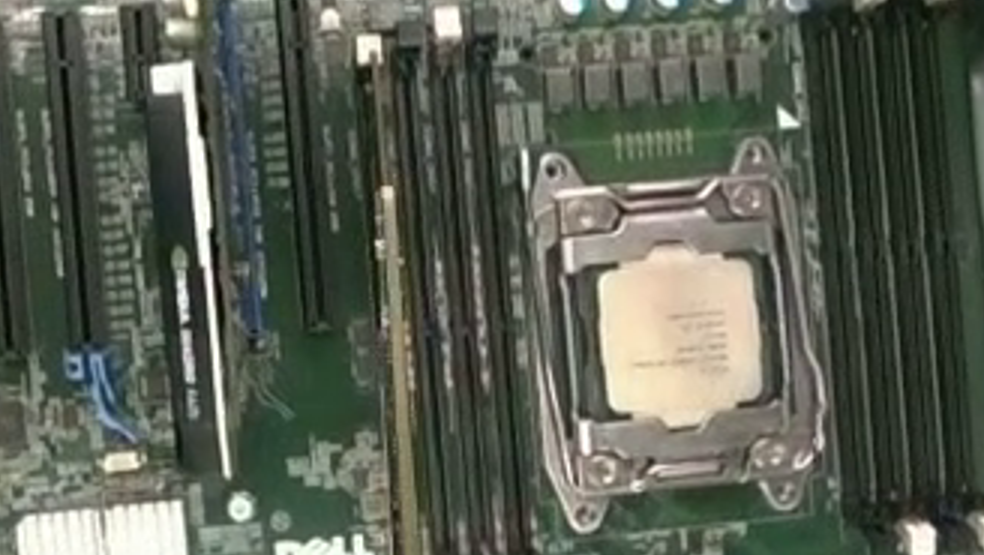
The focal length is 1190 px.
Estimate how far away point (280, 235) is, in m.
0.320
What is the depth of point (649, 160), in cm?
32.6
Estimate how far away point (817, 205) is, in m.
0.328
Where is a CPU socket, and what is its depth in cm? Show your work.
Location: (676, 358)
Edge pixels: (659, 182), (689, 483)
Size in pixels = sqrt((689 - 659)^2 + (483 - 182)^2) = 302 px
Real size: about 8.2 cm
Depth = focal length * real size / size in pixels = 1190 * 8.2 / 302 = 32.3 cm
